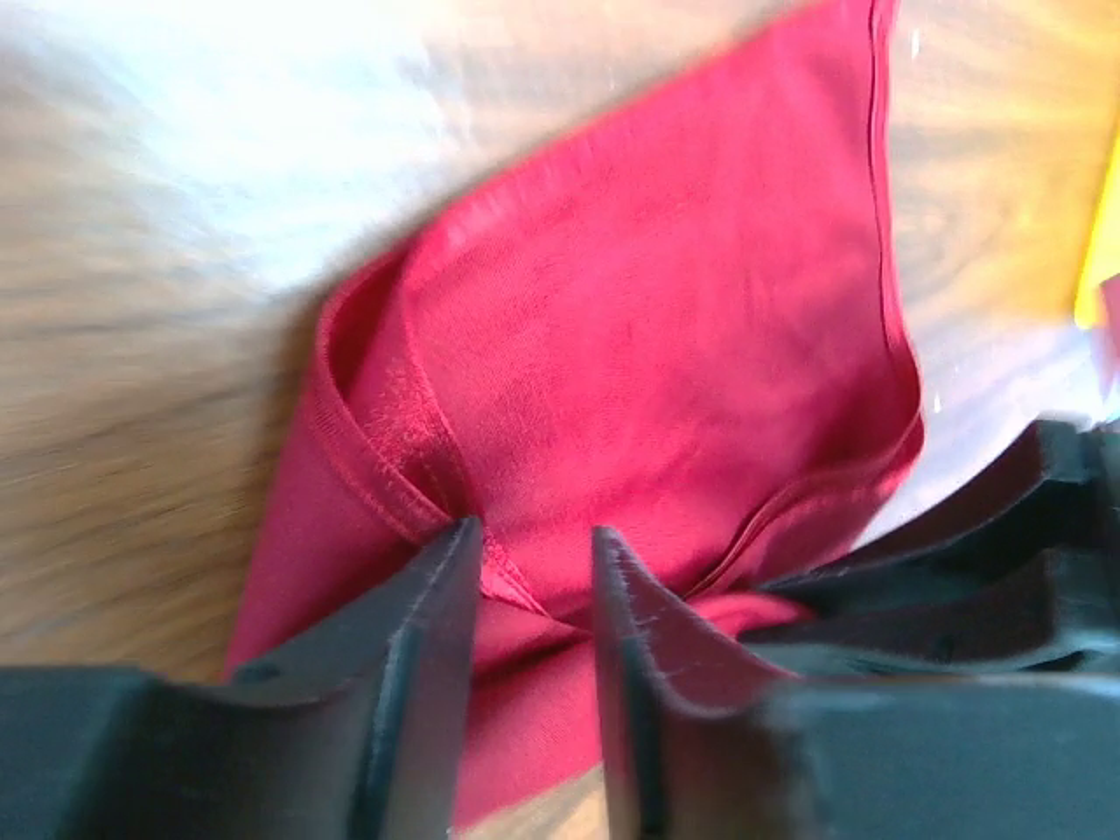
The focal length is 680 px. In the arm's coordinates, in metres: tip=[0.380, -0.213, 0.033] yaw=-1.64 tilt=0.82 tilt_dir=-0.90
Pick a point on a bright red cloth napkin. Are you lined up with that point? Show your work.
Bright red cloth napkin: at (643, 340)
Going straight down, the gripper lands at: (487, 508)
Gap right in the image ≈ 0.051 m
Gap up in the image ≈ 0.034 m
Image right, in the arm's axes = (cos(yaw), sin(yaw)) = (cos(-1.64), sin(-1.64)) = (-0.069, -0.998)
Image up, in the arm's axes = (-sin(yaw), cos(yaw)) = (0.998, -0.069)
Move = gap right * image right + gap up * image up = 0.051 * (-0.069, -0.998) + 0.034 * (0.998, -0.069) = (0.030, -0.053) m
Goal = tip + move = (0.380, -0.213) + (0.030, -0.053) = (0.410, -0.266) m
Length of the move = sqrt(0.030^2 + (-0.053)^2) = 0.061 m
Lined up (within 0.02 m)? 0.061 >= 0.02, so no
